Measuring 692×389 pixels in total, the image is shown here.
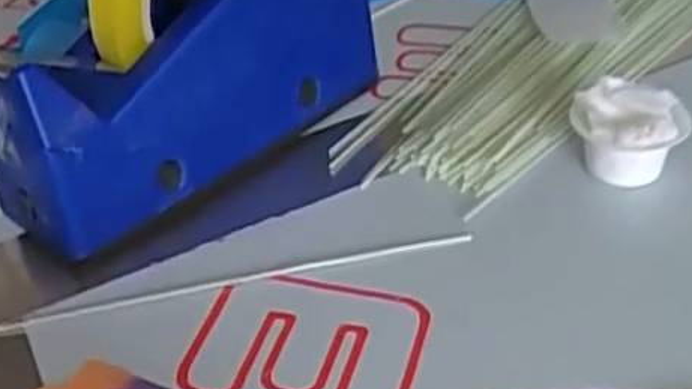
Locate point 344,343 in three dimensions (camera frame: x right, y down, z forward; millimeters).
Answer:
(-1, 60, 369)

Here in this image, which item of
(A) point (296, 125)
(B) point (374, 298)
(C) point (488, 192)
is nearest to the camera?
(B) point (374, 298)

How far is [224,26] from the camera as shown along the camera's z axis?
1.374 ft

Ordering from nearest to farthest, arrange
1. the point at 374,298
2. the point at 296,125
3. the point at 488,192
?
1. the point at 374,298
2. the point at 488,192
3. the point at 296,125

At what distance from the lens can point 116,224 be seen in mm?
427

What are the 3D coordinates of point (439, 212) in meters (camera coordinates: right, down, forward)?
(0.044, 0.008, 0.426)

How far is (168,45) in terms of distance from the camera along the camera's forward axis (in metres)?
0.405

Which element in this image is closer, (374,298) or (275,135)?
(374,298)

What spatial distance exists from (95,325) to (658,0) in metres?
0.389

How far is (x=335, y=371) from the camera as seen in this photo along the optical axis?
357 millimetres

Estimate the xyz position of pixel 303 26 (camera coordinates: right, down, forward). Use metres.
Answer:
(-0.021, -0.084, 0.455)

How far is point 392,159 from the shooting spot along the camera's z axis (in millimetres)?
460

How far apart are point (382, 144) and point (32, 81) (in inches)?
7.00

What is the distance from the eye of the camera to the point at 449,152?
0.450m

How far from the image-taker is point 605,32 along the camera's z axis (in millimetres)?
533

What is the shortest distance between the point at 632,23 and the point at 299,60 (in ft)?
0.702

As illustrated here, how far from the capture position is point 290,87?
468mm

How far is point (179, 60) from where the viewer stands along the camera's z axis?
1.337 ft

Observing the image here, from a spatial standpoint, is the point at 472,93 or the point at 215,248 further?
the point at 472,93

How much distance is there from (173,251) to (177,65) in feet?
0.279

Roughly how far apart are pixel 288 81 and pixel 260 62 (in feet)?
0.080

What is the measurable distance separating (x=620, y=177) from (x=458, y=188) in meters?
0.077
